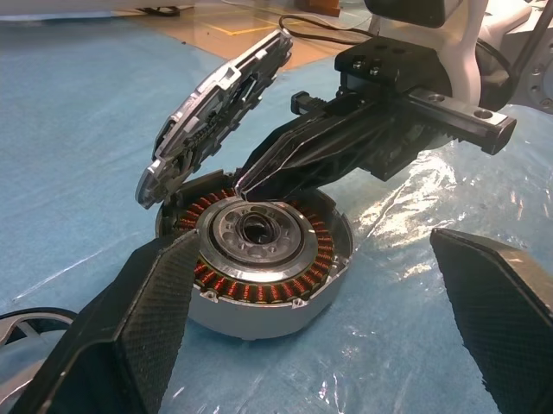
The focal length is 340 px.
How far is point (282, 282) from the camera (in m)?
0.145
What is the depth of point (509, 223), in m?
0.267
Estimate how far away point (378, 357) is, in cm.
15.9
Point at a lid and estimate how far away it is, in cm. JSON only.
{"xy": [193, 134], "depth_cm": 12.8}
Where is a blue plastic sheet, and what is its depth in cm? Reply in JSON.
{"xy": [91, 90], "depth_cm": 33.3}
